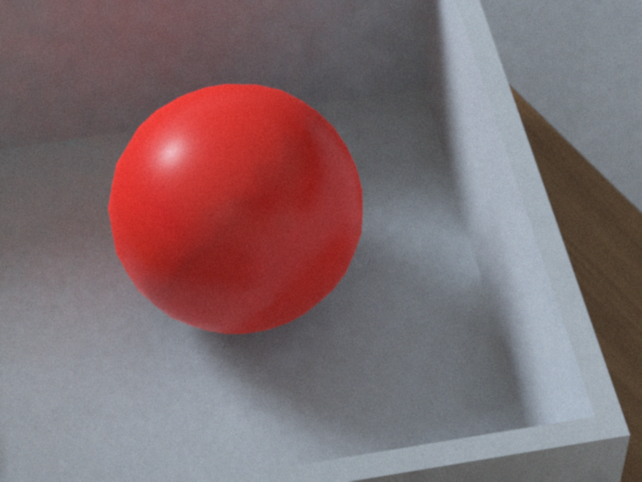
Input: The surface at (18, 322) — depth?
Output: 61.1 centimeters
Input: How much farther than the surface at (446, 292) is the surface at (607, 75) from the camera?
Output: 114.3 centimeters
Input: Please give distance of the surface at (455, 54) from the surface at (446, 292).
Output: 7.4 centimeters
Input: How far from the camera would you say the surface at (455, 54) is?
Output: 60.9 centimeters
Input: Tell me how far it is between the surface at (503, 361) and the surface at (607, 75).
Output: 119.0 centimeters
